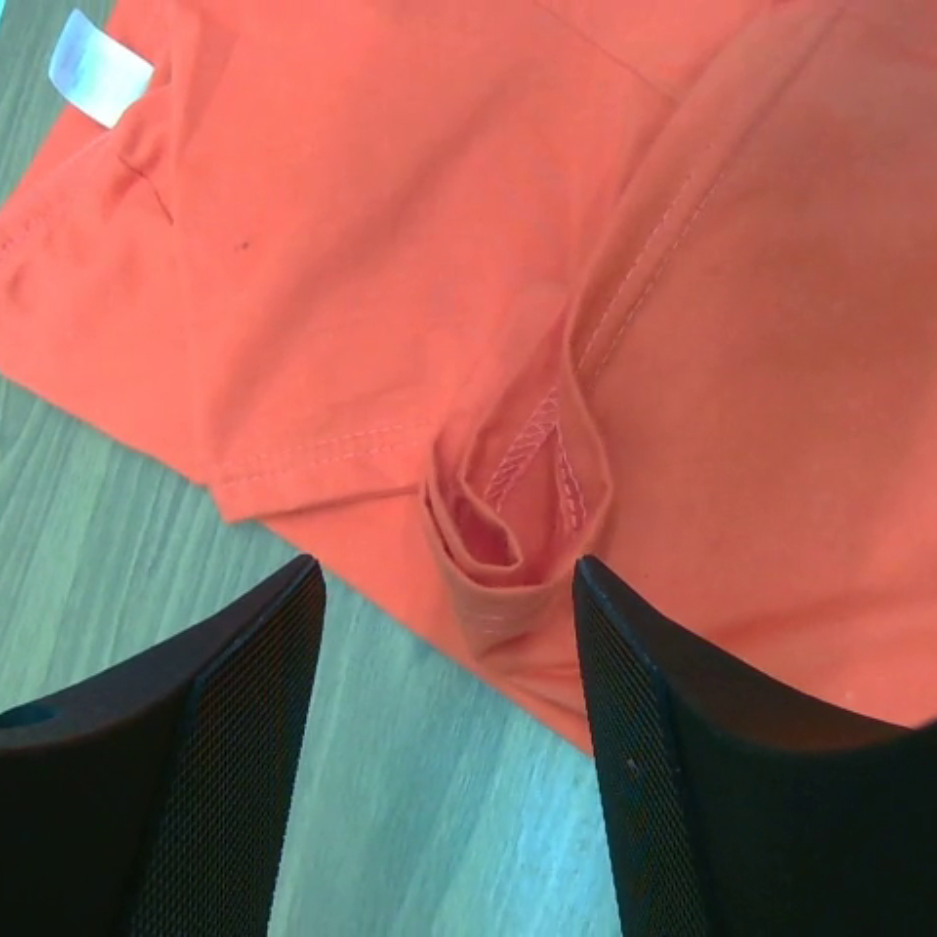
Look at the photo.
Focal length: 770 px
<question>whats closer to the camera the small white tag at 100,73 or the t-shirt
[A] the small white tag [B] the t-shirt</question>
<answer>B</answer>
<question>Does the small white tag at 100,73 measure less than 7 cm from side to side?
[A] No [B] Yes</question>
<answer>B</answer>
